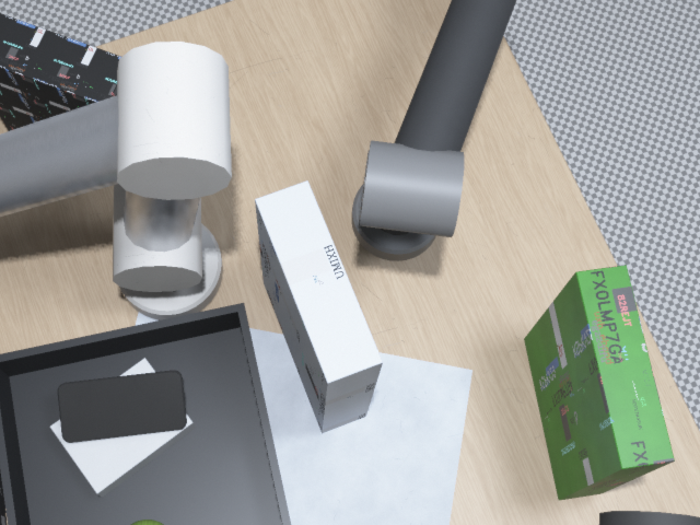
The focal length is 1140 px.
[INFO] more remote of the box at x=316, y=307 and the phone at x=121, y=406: The phone.
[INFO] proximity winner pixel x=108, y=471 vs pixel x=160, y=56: Pixel x=160, y=56.
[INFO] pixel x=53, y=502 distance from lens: 1.30 meters.
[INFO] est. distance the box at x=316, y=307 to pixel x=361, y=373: 0.08 meters.
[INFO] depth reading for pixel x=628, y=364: 1.10 meters.
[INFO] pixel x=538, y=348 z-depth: 1.32 meters.
